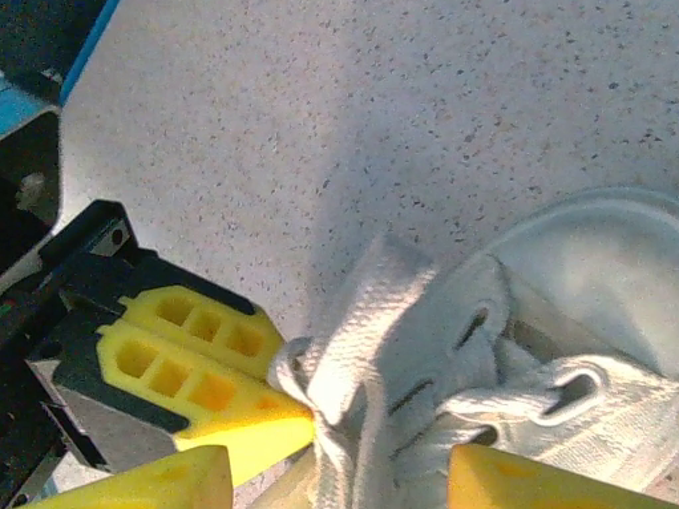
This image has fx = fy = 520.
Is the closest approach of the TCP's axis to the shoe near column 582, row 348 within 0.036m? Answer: no
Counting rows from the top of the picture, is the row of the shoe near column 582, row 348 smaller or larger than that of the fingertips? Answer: smaller
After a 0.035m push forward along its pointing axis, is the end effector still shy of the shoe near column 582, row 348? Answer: yes
